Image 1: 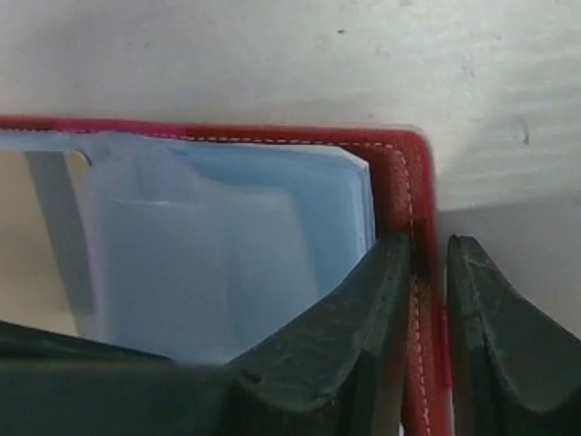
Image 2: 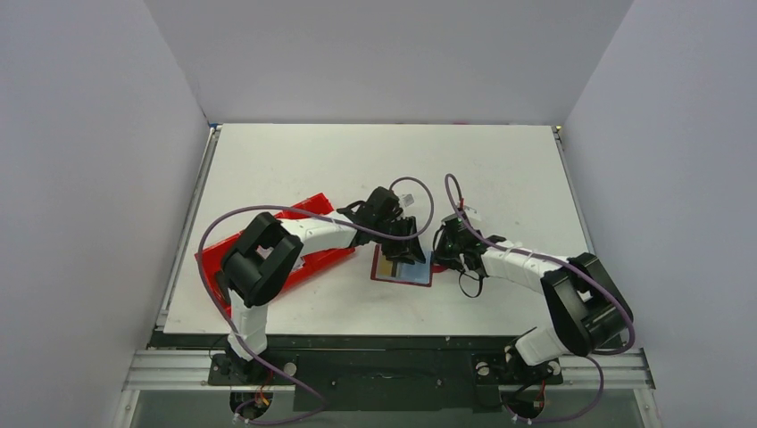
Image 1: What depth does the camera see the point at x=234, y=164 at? Approximately 16.4 centimetres
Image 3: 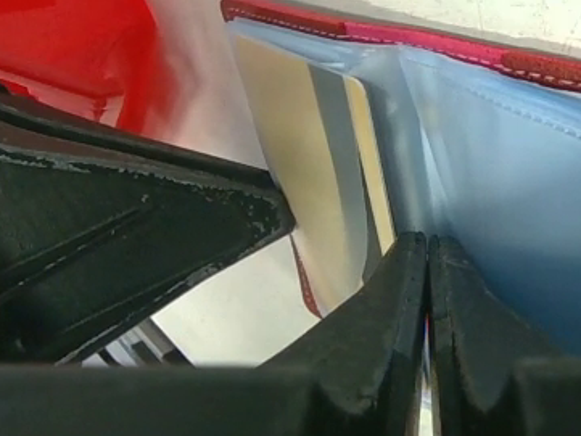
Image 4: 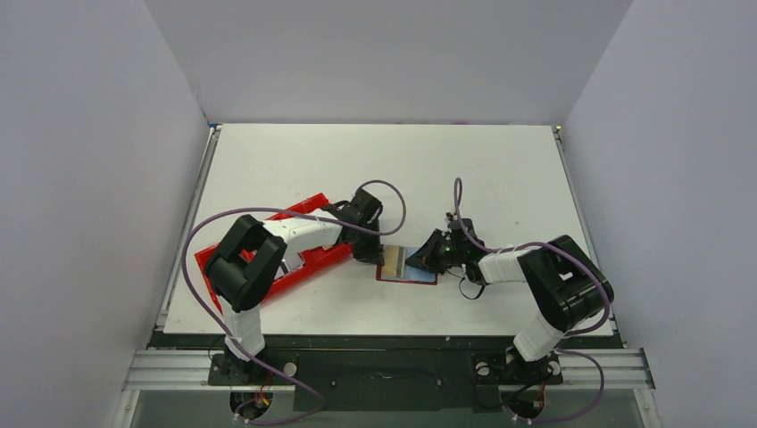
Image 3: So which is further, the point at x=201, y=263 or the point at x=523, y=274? The point at x=201, y=263
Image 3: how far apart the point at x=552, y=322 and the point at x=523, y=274 Approximately 1.0 centimetres
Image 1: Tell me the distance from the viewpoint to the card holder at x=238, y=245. Approximately 16.9 centimetres
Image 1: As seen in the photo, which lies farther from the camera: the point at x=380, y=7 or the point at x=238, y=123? The point at x=238, y=123
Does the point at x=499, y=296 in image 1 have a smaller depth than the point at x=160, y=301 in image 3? Yes
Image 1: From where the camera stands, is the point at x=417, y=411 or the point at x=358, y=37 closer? The point at x=358, y=37
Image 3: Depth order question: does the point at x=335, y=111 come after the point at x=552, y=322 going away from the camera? Yes
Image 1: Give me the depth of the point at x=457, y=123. Approximately 13.7 centimetres
